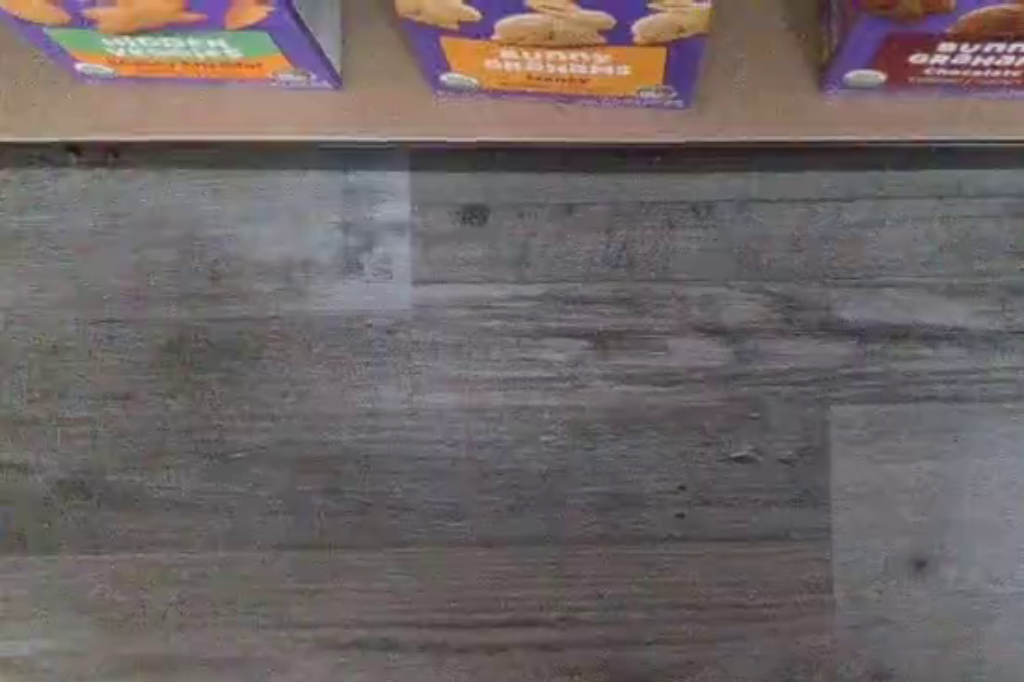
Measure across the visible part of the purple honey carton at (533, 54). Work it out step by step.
Actual size ≈ 13.8 cm
Endpoints: (416, 54), (702, 54)
Size in the image = 702 − 416 = 286 px
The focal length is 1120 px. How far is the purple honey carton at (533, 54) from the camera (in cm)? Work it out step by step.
Distance from the camera = focal length × actual size / size in the image = 1120 × 13.8 / 286 = 54.0 cm
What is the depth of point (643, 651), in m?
0.66
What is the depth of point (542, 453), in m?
0.67
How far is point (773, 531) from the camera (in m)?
0.67
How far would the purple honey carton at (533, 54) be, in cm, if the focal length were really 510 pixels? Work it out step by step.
Distance from the camera = focal length × actual size / size in the image = 510 × 13.8 / 286 = 24.6 cm
